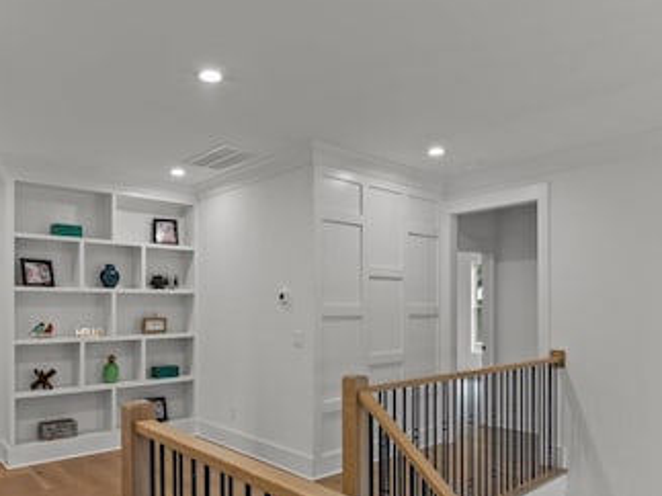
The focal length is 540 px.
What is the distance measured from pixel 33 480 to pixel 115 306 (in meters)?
1.73

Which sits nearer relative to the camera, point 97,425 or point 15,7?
point 15,7

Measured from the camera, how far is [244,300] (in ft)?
16.4

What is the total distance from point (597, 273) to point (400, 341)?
1.68 metres

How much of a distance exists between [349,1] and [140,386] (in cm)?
419

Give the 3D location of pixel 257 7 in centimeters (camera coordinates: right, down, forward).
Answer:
(-33, -102, 247)

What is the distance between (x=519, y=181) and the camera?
16.7ft

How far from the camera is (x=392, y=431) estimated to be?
2698 mm

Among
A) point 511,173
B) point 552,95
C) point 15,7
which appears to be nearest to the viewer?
point 15,7

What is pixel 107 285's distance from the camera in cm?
507

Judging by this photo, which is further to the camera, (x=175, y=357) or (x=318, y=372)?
(x=175, y=357)

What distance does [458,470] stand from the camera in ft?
12.8

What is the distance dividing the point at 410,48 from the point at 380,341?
8.59 feet

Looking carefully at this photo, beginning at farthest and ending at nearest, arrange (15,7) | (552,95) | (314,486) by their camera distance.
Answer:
(552,95) → (15,7) → (314,486)

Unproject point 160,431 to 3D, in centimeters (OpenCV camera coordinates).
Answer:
(-61, 66, 183)

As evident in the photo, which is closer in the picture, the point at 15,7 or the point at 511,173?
the point at 15,7

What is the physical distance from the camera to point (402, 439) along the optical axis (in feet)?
8.81

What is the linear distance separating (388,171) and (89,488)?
3.60 meters

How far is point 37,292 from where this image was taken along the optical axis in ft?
15.3

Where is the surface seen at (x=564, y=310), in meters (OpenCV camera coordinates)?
(1.94, 0.56, 4.68)

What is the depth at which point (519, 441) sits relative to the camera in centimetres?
430

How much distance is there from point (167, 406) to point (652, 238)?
15.2 ft

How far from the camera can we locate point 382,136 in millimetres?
4242
